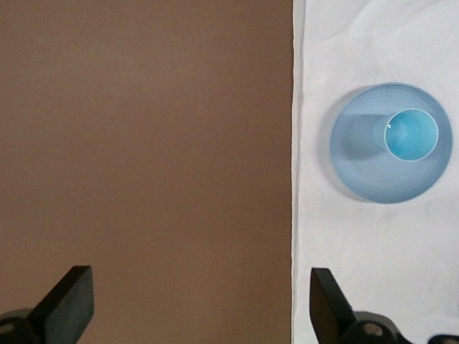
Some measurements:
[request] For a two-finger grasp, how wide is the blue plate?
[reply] 19.5cm.
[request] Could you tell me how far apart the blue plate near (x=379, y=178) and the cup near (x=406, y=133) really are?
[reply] 8.5cm.
